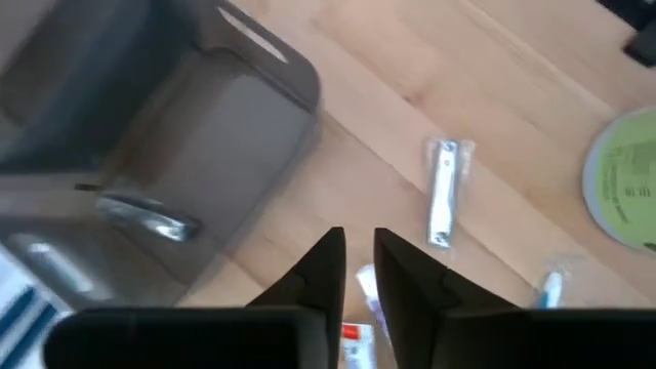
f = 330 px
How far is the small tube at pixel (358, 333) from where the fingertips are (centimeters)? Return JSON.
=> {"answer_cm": 15.1}
